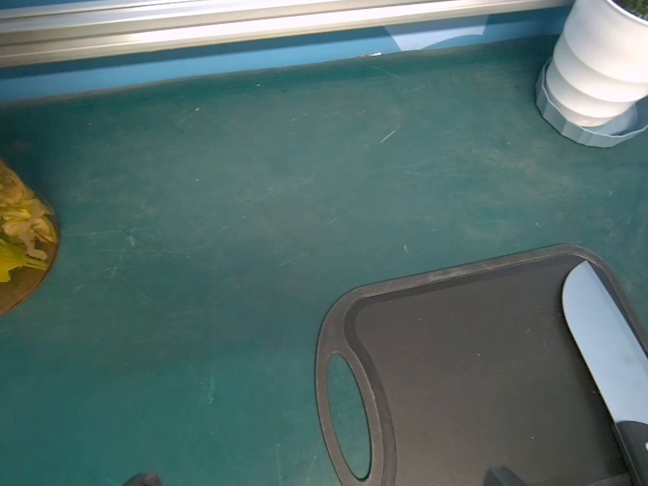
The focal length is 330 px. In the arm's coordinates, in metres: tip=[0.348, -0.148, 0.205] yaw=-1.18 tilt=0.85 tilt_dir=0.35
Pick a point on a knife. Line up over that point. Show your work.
Knife: at (611, 345)
Going straight down, the gripper lands at: (313, 438)
Error right in the picture ≈ 0.268 m
Error up in the picture ≈ 0.071 m
Picture right, in the arm's axes = (cos(yaw), sin(yaw)) = (cos(-1.18), sin(-1.18)) = (0.381, -0.925)
Picture up, in the arm's axes = (-sin(yaw), cos(yaw)) = (0.925, 0.381)
Move = error right * picture right + error up * picture up = 0.268 * (0.381, -0.925) + 0.071 * (0.925, 0.381) = (0.168, -0.221) m
Goal = tip + move = (0.348, -0.148) + (0.168, -0.221) = (0.516, -0.369) m
Distance to move = sqrt(0.168^2 + (-0.221)^2) = 0.278 m
Lined up before moving (within 0.02 m)? 0.278 >= 0.02, so no
